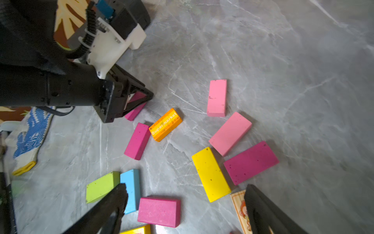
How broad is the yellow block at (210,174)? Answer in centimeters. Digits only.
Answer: 3
